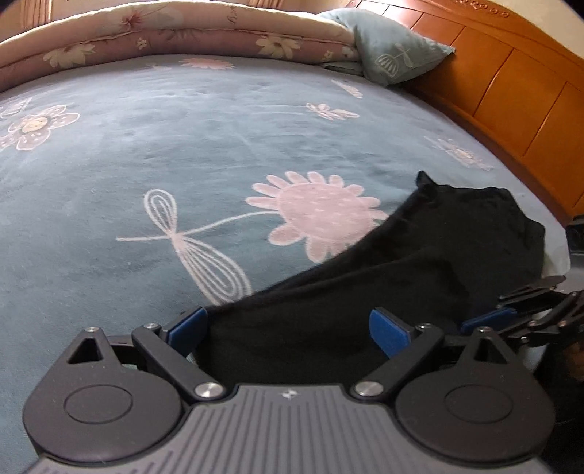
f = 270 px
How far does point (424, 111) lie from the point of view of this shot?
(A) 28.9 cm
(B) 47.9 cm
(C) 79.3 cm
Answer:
C
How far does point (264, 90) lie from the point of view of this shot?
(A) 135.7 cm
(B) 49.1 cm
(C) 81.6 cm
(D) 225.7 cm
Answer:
B
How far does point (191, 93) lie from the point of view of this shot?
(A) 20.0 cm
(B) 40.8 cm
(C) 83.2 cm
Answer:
B
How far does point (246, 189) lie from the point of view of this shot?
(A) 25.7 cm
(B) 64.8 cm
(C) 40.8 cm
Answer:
A
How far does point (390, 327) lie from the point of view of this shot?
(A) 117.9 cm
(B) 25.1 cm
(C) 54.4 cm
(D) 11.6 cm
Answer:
D
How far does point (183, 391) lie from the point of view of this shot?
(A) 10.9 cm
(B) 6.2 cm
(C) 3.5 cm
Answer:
B
